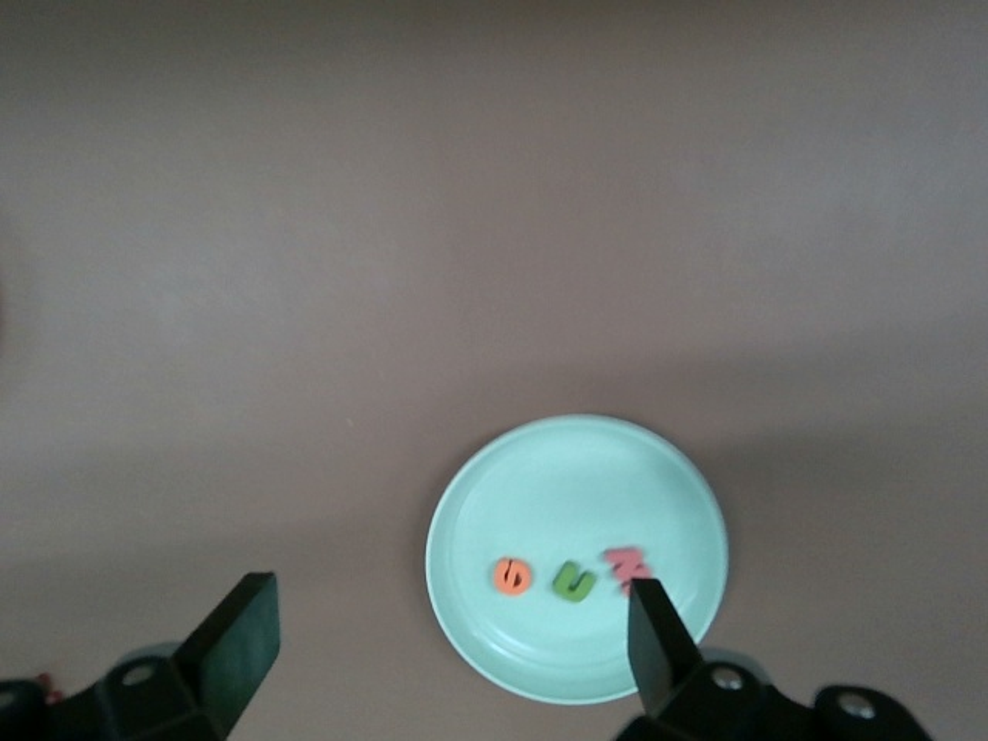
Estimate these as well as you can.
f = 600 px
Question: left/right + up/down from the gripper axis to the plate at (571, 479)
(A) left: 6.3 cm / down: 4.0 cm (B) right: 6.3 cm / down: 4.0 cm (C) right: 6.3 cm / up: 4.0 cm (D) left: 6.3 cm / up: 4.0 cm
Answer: (B) right: 6.3 cm / down: 4.0 cm

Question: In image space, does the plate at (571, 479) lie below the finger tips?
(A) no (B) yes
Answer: (A) no

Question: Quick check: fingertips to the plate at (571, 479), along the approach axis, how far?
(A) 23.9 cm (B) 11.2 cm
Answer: (A) 23.9 cm

